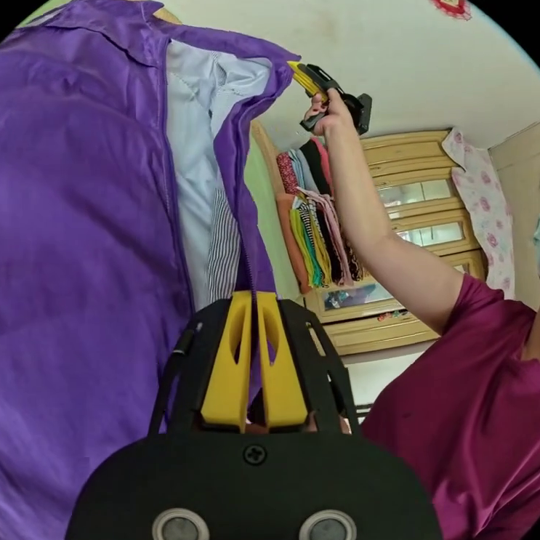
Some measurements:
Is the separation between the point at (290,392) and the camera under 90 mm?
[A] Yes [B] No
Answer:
A
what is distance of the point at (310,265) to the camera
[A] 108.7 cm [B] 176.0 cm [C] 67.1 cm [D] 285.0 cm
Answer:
A
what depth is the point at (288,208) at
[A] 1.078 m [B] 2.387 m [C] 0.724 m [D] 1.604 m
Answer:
A
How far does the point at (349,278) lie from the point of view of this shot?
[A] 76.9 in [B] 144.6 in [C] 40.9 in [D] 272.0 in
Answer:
C
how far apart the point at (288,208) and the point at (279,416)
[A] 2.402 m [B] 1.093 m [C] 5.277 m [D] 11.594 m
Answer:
B
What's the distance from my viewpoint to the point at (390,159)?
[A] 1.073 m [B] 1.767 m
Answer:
B
